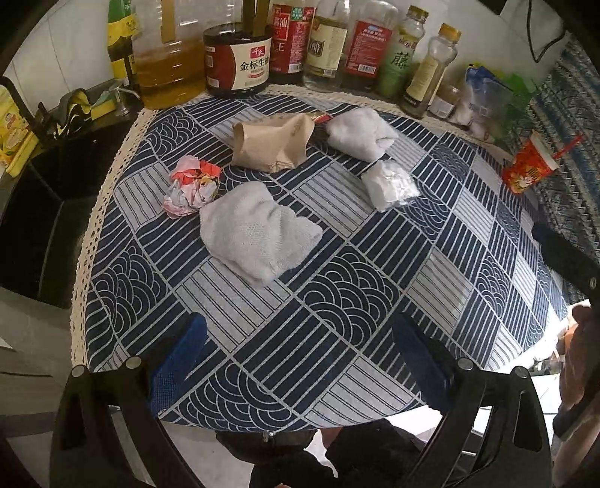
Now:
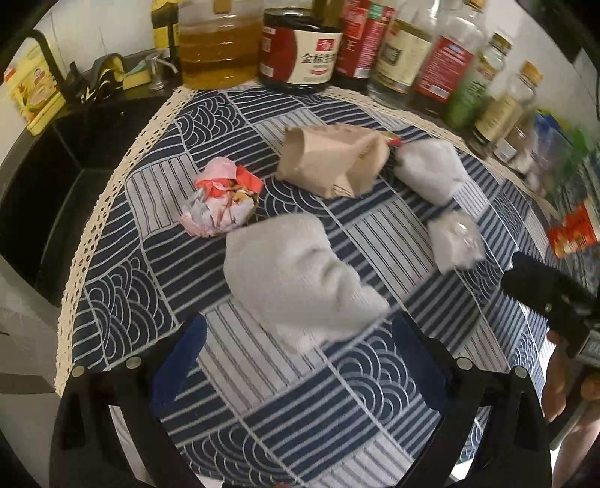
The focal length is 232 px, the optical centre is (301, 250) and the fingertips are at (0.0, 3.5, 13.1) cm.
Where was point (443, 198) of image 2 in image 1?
[372, 154]
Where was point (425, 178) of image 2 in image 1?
[351, 140]
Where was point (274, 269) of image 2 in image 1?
[235, 225]
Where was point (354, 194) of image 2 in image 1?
[295, 165]
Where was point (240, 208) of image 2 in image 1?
[207, 189]
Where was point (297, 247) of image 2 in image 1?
[249, 204]
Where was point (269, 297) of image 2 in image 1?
[236, 247]
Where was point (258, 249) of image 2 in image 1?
[222, 214]
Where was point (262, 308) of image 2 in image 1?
[233, 258]
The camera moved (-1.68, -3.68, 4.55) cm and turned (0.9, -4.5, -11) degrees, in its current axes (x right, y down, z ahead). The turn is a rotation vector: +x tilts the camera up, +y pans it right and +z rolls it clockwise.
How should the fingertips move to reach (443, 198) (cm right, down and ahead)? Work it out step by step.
In image 1: (372, 154)
Lens distortion: too large to triangulate
Depth ≈ 17.8 cm
Right of the camera ≈ 12.8 cm
Down from the camera ≈ -4.7 cm
Offset = (right, down, depth) - fingertips = (12.8, -4.7, 17.8) - (0.0, 3.5, 13.1) = (12.8, -8.2, 4.7) cm
If I closed now, would that point be between the fingertips? no
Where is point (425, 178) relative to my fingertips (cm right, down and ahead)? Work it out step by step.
In image 1: (351, 140)
Lens distortion: too large to triangulate
Depth ≈ 17.3 cm
Right of the camera ≈ 10.7 cm
Down from the camera ≈ -6.3 cm
Offset = (right, down, depth) - fingertips = (10.7, -6.3, 17.3) - (0.0, 3.5, 13.1) = (10.7, -9.8, 4.2) cm
If I closed now, would that point be between the fingertips? no
